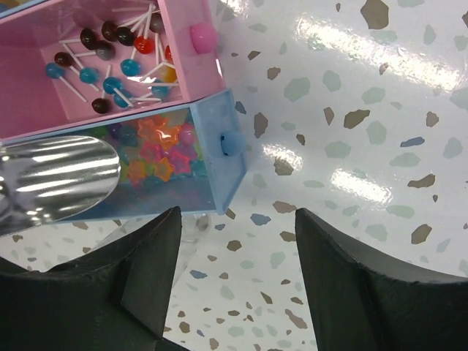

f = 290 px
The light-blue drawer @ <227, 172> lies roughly 2.5 inches from the fingertips.
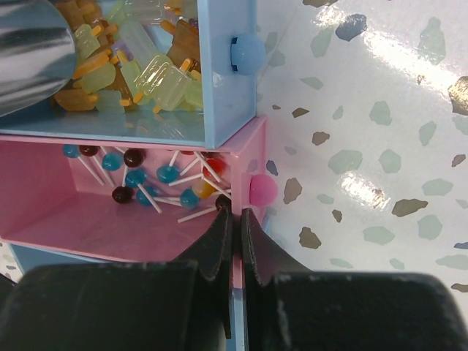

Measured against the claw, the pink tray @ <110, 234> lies left.
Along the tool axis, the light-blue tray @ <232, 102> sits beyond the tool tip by 1.5 inches.
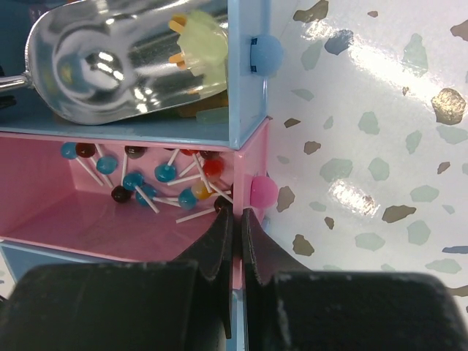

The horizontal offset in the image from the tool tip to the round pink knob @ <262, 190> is 0.5 inches right.
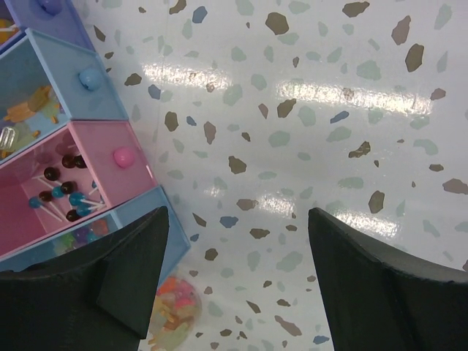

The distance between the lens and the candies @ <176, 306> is 11.6 inches.
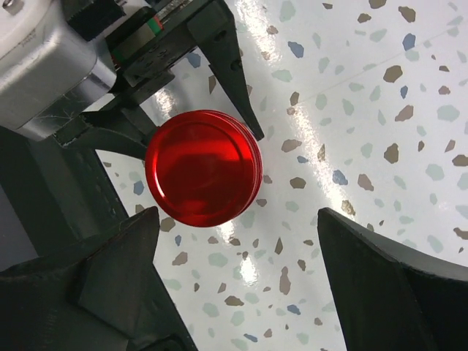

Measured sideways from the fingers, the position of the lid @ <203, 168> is 0.7 inches left.
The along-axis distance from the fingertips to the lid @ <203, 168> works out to 0.8 inches.
